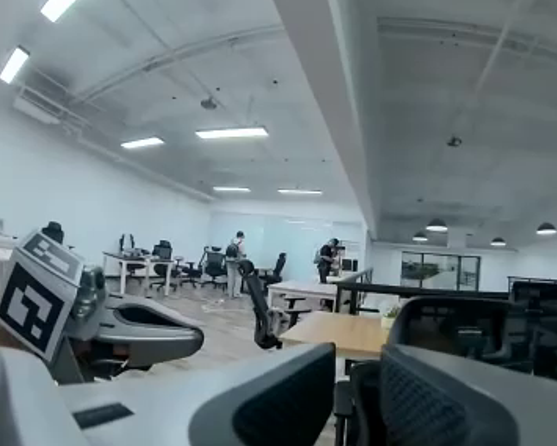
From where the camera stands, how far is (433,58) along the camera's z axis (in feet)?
5.903

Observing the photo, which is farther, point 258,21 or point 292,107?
point 292,107

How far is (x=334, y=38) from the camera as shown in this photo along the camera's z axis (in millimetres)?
848

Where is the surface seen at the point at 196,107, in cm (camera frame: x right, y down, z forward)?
(-148.2, -192.9, 400.9)

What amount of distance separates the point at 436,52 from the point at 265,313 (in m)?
3.040

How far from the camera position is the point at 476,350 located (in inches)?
14.40

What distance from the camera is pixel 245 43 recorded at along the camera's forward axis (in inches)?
87.26

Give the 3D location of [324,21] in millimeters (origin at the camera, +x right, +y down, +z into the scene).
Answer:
(120, -807, 778)

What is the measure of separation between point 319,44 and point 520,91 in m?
2.755

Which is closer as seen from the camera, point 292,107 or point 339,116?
point 339,116

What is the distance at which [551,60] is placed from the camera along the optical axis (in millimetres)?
961

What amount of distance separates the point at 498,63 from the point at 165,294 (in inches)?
253.52

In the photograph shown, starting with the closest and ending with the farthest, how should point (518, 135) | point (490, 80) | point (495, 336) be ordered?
point (495, 336) < point (490, 80) < point (518, 135)

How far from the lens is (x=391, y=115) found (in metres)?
2.961

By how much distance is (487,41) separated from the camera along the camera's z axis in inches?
48.57

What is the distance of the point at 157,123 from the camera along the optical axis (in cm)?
477.6

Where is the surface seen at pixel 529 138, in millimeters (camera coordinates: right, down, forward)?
(3720, -1388, 2166)

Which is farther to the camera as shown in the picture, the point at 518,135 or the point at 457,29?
the point at 518,135

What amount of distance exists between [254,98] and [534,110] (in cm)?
398.9

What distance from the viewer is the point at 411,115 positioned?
282.2 centimetres

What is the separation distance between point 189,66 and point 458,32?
319.5 cm

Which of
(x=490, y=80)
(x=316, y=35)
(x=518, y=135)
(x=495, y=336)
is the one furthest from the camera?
(x=518, y=135)

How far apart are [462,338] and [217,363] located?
8.160 feet
